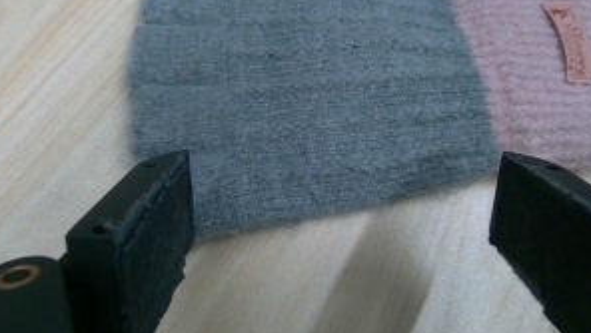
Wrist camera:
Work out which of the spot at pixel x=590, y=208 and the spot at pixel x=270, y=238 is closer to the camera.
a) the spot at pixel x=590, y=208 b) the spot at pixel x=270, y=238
a
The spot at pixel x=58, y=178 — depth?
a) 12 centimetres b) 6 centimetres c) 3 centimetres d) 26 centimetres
a
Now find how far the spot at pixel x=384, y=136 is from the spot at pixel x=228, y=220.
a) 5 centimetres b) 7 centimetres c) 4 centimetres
a
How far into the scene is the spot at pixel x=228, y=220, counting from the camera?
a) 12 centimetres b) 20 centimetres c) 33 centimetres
a
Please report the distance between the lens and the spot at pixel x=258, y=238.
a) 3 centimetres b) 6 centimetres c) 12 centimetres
c
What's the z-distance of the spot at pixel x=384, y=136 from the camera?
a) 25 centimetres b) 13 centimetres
b
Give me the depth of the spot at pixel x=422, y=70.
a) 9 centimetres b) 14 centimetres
b
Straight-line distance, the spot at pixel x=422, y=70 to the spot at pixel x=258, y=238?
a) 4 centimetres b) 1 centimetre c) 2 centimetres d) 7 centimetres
d
